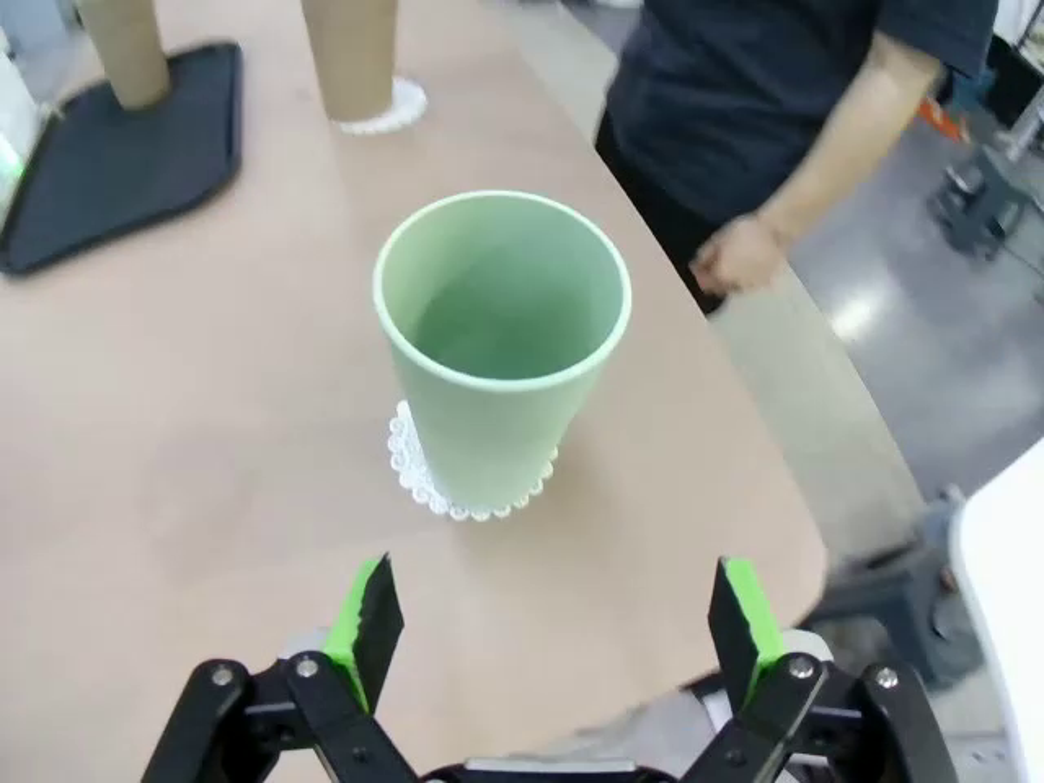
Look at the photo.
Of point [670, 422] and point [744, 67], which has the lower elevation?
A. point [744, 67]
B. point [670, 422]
B
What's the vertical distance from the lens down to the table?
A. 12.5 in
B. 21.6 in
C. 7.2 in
A
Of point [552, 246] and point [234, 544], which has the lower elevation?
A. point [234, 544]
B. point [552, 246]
A
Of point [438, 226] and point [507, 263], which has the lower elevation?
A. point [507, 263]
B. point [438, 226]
A
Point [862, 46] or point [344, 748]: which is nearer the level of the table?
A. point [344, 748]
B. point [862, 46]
B
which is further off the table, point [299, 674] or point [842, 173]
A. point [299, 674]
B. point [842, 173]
A
